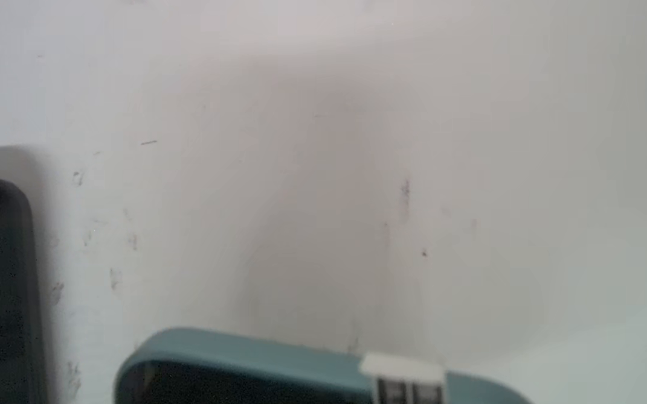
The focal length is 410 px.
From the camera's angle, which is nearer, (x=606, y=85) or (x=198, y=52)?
(x=198, y=52)

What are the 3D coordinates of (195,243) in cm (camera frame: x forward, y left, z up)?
(13.0, 4.1, -1.2)

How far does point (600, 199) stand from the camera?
156 mm

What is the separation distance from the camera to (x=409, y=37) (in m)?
0.15

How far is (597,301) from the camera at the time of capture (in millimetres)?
150

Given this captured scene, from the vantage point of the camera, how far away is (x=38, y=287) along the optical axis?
121 mm

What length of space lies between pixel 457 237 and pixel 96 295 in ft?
0.39

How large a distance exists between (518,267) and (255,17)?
12.6 centimetres

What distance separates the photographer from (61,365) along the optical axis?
0.12m

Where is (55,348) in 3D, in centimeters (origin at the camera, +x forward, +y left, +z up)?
(12.0, 8.0, -4.1)

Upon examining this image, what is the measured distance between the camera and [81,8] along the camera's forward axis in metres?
0.14

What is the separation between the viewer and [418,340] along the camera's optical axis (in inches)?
5.41

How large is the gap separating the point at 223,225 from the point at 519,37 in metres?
0.13

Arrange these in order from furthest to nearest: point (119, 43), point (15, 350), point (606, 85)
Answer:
point (606, 85), point (119, 43), point (15, 350)

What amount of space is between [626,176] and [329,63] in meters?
0.12

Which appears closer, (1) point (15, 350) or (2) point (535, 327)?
(1) point (15, 350)

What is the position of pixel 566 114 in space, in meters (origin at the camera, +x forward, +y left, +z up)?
(0.159, -0.093, 0.032)

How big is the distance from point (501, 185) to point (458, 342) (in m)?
0.06

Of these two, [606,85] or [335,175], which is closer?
[335,175]

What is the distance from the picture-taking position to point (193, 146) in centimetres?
13.4

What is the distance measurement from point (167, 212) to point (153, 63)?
4.8 cm

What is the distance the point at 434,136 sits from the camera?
0.15 meters

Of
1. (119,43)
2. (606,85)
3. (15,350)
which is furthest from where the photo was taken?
(606,85)
